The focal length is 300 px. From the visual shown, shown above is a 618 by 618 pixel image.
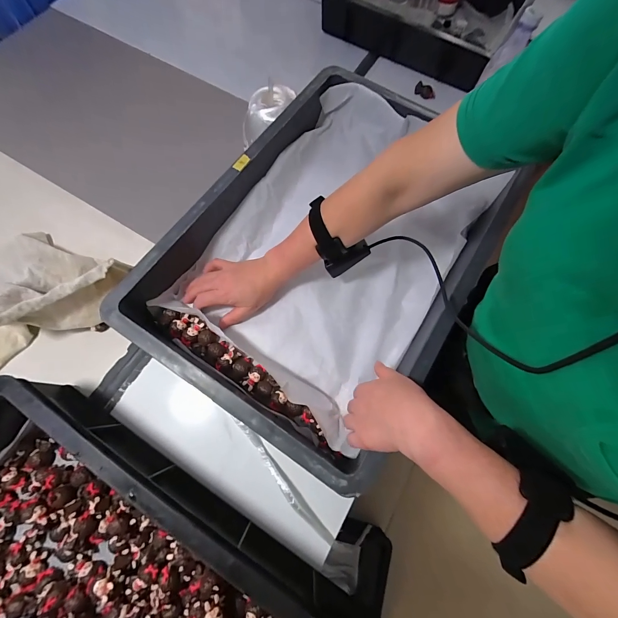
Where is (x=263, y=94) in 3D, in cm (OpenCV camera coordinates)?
(-8.6, -40.5, 56.4)

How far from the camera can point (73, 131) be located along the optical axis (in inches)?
39.61

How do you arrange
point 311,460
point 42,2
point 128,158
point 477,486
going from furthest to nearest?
point 128,158 > point 42,2 > point 311,460 > point 477,486

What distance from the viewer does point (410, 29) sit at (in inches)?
27.06

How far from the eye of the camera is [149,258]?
1.392ft

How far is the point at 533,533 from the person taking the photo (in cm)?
22.4

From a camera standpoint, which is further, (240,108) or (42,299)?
(240,108)

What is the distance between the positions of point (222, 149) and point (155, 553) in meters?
1.400

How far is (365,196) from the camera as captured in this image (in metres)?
0.345

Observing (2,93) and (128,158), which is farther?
(128,158)

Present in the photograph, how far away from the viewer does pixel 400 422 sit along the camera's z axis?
29.1 centimetres

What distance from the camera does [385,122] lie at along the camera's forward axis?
0.570m

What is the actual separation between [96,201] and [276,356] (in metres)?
1.201

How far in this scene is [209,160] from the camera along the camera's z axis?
4.414 feet

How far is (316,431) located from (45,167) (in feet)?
4.325

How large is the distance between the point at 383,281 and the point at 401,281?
0.030 meters

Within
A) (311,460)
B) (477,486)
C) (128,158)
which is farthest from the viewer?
(128,158)

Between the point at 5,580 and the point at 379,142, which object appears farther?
the point at 379,142

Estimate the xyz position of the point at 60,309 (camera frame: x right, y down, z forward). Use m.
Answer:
(-0.377, 0.001, 0.453)

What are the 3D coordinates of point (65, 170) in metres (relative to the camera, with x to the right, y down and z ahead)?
(-0.885, -0.506, 1.089)

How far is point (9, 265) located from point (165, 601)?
1.834 feet

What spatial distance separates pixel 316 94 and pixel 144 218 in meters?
1.121

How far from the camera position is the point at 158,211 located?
138.9cm
